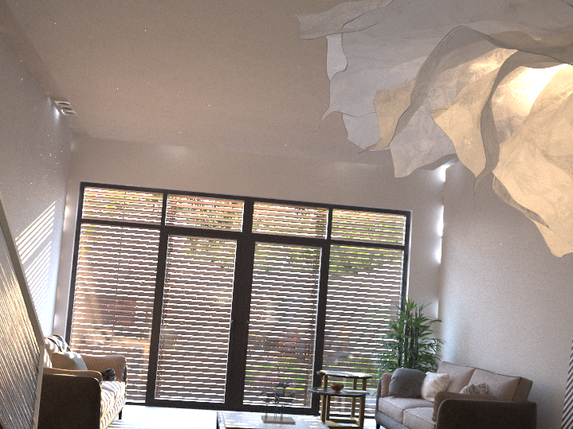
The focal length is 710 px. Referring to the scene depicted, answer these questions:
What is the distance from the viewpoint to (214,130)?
836 centimetres

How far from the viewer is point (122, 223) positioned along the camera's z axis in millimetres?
9480

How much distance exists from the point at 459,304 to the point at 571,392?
311 centimetres

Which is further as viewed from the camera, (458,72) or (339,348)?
(339,348)

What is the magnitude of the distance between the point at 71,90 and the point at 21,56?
63 cm

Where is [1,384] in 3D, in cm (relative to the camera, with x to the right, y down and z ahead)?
(-136, 81, 331)

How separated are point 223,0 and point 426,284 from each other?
5.95m

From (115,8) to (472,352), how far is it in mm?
5677

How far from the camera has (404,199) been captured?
32.5 ft

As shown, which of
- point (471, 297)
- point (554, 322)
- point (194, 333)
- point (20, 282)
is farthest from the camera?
point (194, 333)

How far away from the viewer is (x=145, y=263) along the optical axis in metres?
9.51

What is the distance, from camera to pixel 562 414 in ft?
20.4

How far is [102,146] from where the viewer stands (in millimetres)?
9473

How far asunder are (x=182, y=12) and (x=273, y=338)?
216 inches

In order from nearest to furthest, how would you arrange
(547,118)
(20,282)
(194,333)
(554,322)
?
1. (547,118)
2. (20,282)
3. (554,322)
4. (194,333)

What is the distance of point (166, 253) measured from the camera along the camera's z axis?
9.48m

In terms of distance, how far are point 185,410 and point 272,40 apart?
17.6 ft

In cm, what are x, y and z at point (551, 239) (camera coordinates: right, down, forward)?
(50, 5, 133)

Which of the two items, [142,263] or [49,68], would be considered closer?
[49,68]

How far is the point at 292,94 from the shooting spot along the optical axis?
6800 mm

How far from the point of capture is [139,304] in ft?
30.9

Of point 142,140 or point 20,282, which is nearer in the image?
point 20,282

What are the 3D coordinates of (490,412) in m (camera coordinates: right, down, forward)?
(1.82, 1.77, 6.21)
